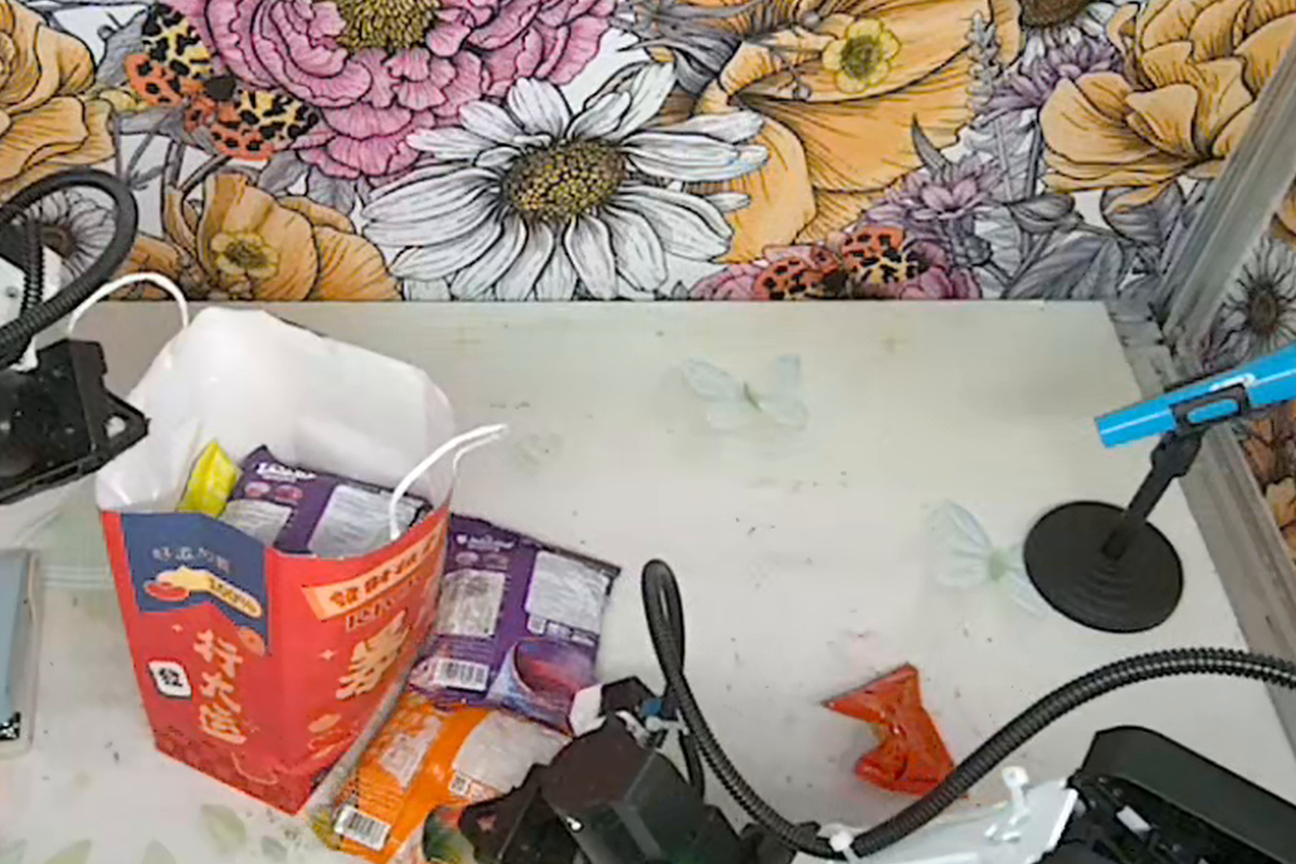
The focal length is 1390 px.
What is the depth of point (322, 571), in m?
0.77
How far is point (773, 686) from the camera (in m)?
1.00
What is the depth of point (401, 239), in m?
1.22
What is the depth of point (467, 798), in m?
0.91
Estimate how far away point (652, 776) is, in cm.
70.2
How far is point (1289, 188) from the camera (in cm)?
113.1
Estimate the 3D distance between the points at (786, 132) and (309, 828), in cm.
66.2
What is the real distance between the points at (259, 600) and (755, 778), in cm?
38.2
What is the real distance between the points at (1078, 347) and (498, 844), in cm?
78.1
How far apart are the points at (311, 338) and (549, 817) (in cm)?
32.2
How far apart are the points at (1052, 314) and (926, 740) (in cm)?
48.5
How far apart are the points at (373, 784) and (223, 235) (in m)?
0.52
